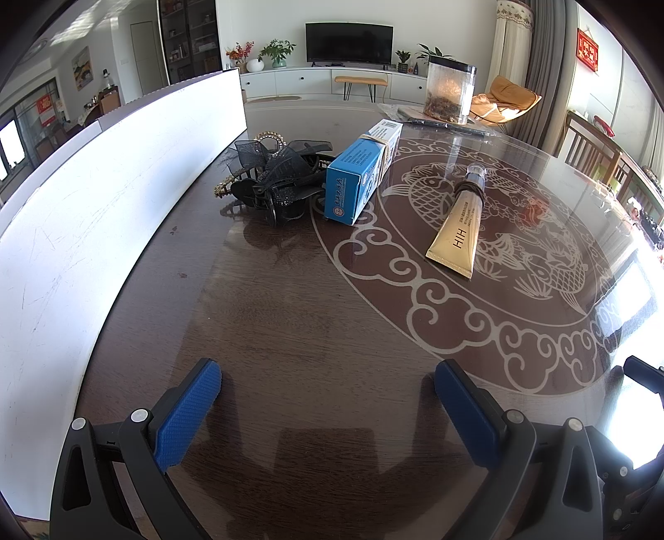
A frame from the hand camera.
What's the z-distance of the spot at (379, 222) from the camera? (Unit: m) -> around 0.179 metres
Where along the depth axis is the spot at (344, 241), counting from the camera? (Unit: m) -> around 0.167 metres
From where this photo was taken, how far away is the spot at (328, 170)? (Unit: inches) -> around 5.7 inches
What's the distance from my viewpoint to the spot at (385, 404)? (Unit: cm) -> around 10.6 centimetres
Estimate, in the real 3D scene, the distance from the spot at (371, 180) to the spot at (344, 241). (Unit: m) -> around 0.050 metres
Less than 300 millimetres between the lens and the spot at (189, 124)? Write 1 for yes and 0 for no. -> 1
